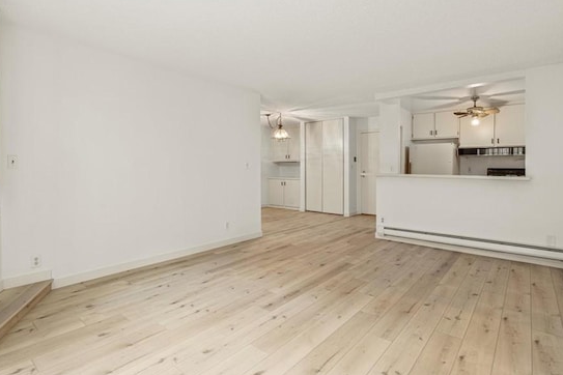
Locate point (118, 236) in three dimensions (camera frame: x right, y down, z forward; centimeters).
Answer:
(-184, 55, 340)

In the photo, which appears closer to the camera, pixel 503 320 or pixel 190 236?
pixel 503 320

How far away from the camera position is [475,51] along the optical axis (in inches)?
122

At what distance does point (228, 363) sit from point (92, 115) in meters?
2.80

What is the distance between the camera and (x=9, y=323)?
2.19 meters

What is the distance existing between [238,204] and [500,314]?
11.4ft

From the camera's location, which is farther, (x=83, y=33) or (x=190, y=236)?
(x=190, y=236)

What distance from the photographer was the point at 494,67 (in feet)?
11.9

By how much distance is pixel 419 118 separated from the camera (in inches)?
242

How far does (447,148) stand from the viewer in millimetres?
5490

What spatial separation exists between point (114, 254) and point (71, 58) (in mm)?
2101

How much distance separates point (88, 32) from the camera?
276cm

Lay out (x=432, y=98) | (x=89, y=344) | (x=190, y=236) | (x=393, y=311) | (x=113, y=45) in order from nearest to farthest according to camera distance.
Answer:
(x=89, y=344) → (x=393, y=311) → (x=113, y=45) → (x=190, y=236) → (x=432, y=98)

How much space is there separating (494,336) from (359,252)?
2.15 m

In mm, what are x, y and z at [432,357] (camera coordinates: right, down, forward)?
(934, 1049, 1864)

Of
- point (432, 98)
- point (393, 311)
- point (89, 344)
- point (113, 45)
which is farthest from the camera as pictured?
point (432, 98)

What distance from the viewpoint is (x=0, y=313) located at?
88.6 inches

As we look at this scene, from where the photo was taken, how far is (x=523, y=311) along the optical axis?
2.47 meters

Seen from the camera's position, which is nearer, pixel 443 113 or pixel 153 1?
pixel 153 1

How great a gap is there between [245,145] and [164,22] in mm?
2425

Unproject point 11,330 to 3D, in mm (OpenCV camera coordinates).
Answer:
(-1923, 1021, 2186)

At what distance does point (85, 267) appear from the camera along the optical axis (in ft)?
10.4

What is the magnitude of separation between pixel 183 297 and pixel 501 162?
6.34m
